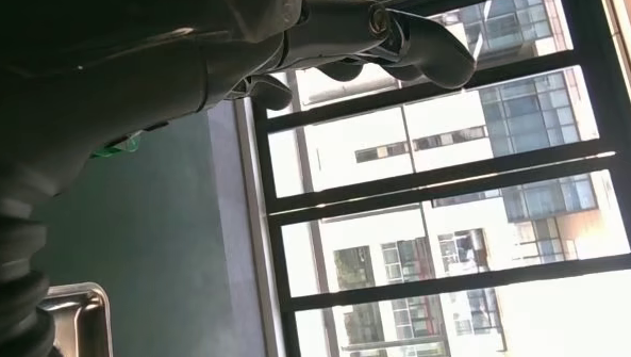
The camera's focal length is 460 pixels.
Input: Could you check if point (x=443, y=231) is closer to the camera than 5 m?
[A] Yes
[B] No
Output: A
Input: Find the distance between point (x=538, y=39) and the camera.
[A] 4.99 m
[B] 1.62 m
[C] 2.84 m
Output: C
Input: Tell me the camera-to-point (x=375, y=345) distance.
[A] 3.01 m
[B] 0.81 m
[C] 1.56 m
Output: A
